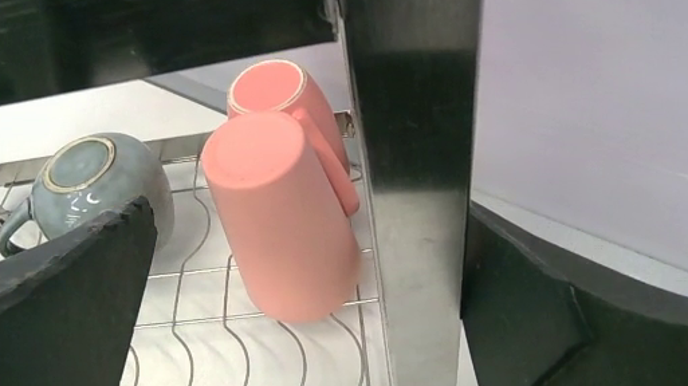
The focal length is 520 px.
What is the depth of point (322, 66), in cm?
45.2
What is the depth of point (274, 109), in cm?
34.5
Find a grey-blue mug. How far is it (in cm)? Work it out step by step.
Location: (89, 182)
Endpoints: (27, 197), (168, 184)
Apparent span = √((168 - 27)² + (197 - 184)²) = 142 px
Actual span ≈ 9.7 cm
Distance = focal length × actual span / apparent span = 520 × 9.7 / 142 = 35.5 cm
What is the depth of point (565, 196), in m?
0.38
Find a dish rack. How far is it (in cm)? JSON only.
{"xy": [403, 156], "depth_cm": 8.6}
